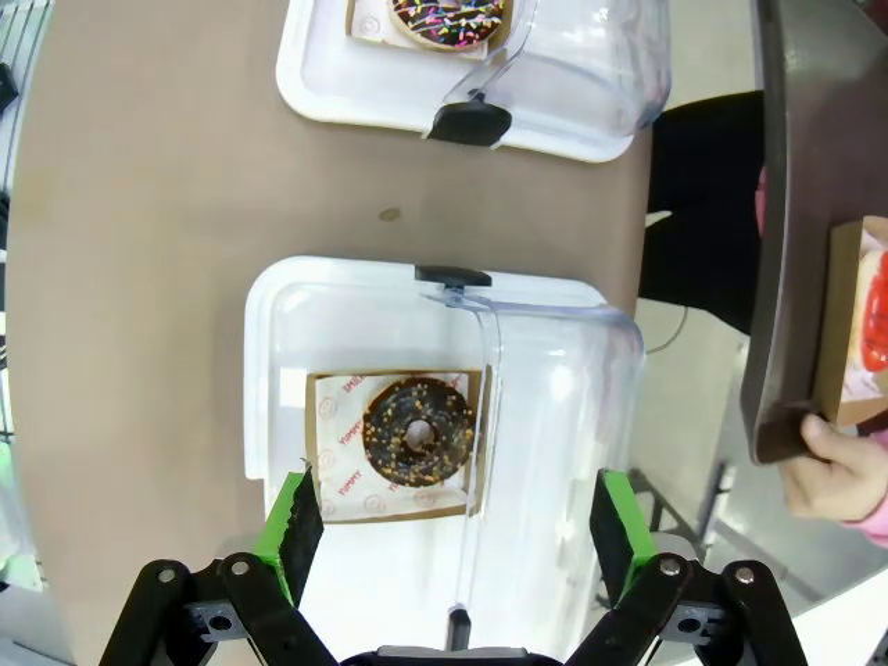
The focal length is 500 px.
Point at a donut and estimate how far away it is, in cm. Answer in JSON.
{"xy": [418, 433], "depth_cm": 40.3}
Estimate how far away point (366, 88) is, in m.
0.36
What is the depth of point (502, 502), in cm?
45.9
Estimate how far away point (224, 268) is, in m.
0.37
